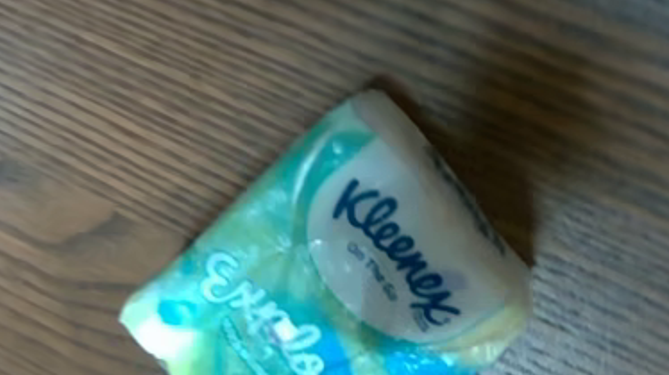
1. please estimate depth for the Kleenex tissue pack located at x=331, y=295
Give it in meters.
0.103
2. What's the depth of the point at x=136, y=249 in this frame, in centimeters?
15.4
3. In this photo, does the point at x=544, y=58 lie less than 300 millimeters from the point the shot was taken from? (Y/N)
Y
